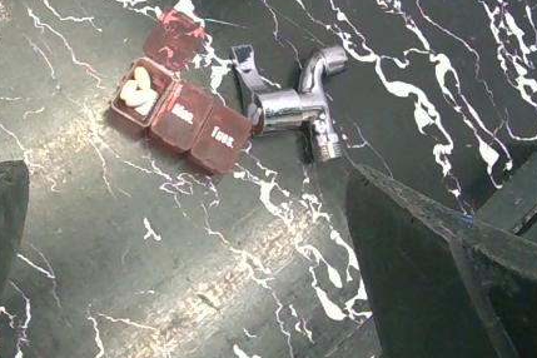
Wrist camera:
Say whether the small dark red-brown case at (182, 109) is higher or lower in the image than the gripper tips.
higher

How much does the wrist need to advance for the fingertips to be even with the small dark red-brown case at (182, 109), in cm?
13.3 cm

